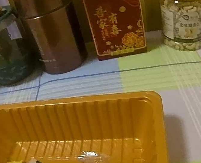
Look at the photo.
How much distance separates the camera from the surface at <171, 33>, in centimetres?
45.8 centimetres
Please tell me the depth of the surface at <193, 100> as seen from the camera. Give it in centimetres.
35.5 centimetres
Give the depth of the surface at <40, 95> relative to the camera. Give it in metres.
0.444 metres
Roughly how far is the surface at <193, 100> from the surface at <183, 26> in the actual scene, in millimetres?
164 millimetres
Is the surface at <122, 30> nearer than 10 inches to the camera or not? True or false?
false
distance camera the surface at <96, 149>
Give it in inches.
12.4 inches
